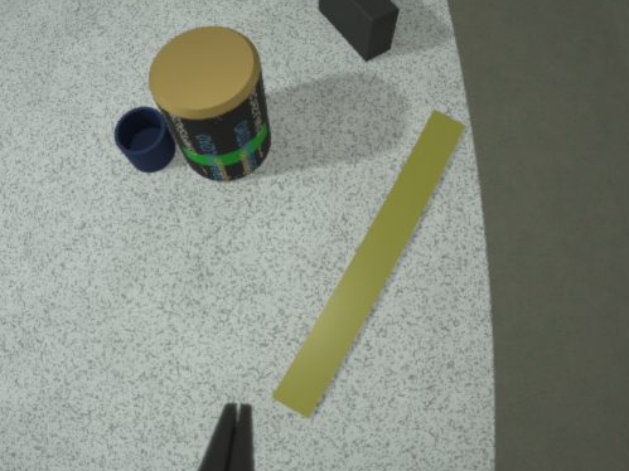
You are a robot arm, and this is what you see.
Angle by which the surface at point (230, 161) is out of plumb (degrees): 0
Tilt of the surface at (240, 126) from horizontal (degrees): 90
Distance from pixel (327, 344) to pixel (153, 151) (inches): 7.7
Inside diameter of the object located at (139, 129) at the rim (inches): 1.5
